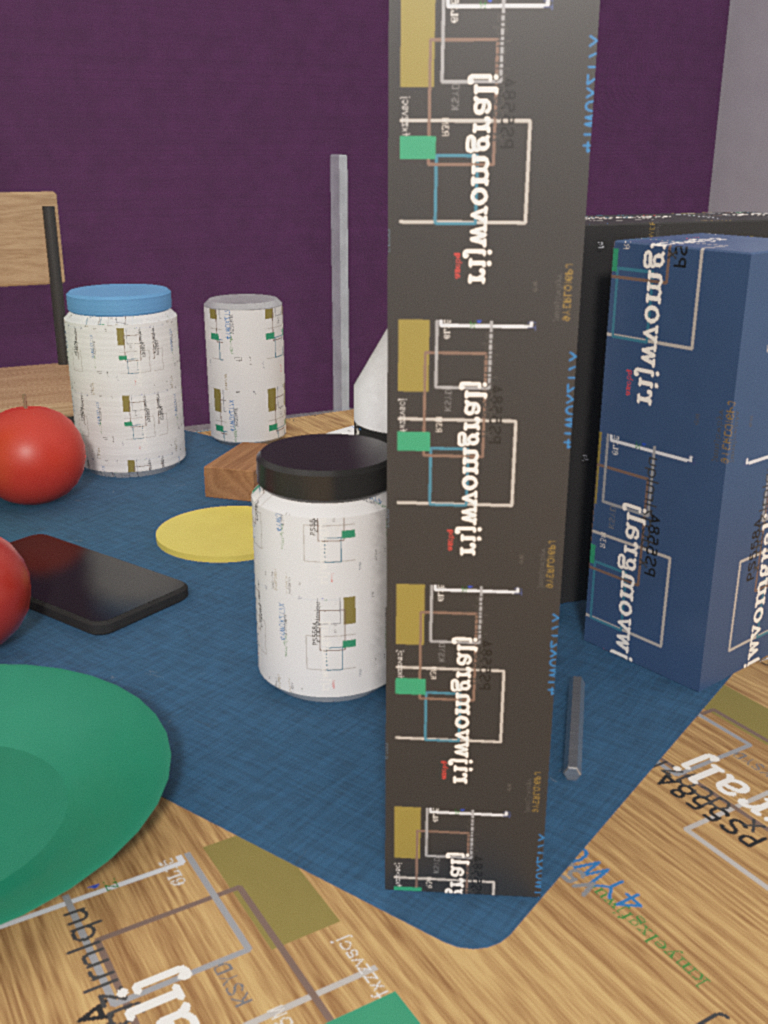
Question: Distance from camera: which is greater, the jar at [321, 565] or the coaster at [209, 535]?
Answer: coaster

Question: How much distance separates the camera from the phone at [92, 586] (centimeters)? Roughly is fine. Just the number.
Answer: 59

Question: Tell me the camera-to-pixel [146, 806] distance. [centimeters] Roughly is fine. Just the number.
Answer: 38

